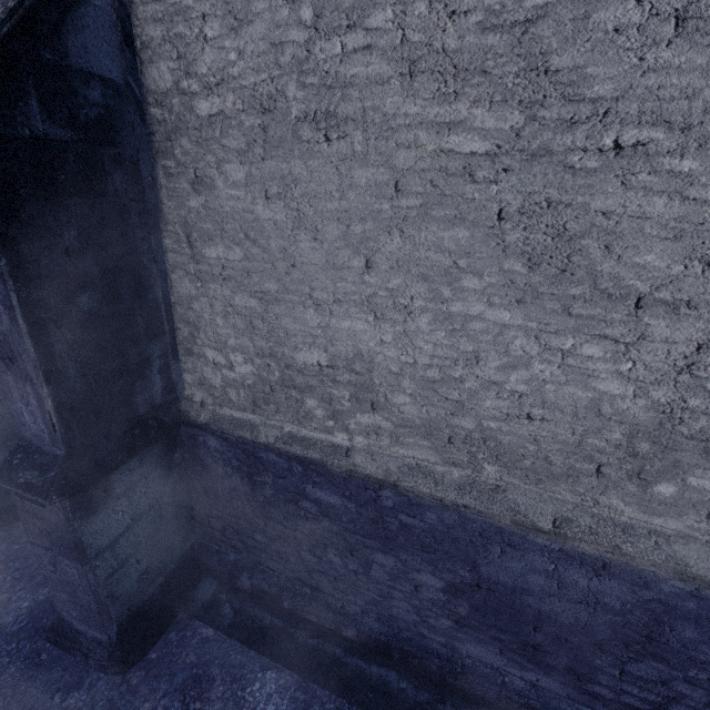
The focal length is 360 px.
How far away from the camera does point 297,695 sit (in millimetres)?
3477

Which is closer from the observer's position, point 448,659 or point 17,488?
point 17,488

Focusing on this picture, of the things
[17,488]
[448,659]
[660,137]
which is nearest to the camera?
[660,137]

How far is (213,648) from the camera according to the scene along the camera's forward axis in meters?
3.79

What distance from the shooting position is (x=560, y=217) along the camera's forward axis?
1981 millimetres

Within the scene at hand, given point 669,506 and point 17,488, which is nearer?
point 669,506

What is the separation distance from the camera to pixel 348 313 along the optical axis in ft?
8.81

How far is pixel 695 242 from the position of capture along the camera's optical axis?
1807 millimetres

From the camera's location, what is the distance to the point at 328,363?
291cm

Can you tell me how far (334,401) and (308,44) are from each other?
2.44 meters

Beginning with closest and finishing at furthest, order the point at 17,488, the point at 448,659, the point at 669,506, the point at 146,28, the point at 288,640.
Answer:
the point at 669,506
the point at 146,28
the point at 17,488
the point at 448,659
the point at 288,640

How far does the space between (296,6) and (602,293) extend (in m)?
2.46

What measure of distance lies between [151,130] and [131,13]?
0.70m

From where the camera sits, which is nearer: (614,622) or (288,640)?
(614,622)

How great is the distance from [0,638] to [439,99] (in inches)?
252

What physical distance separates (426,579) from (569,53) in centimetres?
376

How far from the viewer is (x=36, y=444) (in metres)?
2.77

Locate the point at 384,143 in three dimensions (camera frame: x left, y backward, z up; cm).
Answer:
(-18, -218, 130)

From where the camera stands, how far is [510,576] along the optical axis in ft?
9.11

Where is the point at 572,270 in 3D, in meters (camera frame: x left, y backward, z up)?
(-1.26, -2.05, 0.49)

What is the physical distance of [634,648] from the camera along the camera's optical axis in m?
2.60

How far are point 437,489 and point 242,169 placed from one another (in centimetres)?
284

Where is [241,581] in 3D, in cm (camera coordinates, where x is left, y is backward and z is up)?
(134, -417, -266)
